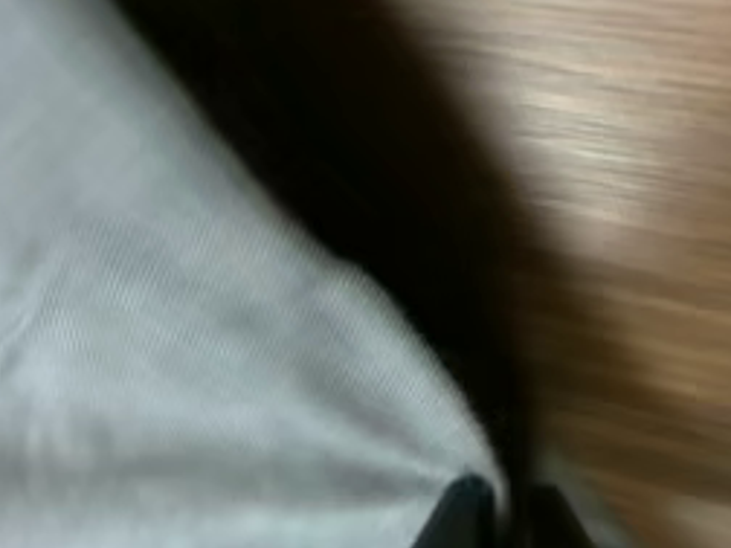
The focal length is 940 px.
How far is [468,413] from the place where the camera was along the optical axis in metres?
0.100

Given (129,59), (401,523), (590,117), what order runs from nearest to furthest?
1. (590,117)
2. (129,59)
3. (401,523)

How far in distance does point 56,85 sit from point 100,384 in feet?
0.147

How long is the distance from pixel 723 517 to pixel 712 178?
0.039 meters

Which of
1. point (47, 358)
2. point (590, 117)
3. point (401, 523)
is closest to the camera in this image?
point (590, 117)

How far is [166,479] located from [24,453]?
1.17 inches

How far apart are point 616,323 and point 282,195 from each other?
1.40 inches

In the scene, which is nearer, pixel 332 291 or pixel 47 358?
pixel 332 291

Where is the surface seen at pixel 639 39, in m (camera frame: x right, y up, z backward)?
(0.020, 0.017, -0.067)

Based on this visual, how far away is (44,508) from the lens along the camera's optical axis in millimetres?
161

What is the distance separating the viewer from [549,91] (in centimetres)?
7.3

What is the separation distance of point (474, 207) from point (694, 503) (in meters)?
0.038

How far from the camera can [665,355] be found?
0.083m

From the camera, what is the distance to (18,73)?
106 millimetres

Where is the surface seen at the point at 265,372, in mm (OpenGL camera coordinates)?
(-11, -11, -113)

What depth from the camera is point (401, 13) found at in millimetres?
76

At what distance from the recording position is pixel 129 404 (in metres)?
0.131

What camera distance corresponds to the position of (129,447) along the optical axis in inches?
5.42

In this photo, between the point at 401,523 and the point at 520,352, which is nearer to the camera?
the point at 520,352

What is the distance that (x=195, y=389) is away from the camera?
4.79 inches

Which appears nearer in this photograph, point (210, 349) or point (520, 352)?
point (520, 352)

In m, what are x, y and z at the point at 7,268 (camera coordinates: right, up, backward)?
(-0.045, 0.001, -0.129)

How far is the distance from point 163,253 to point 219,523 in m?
0.045
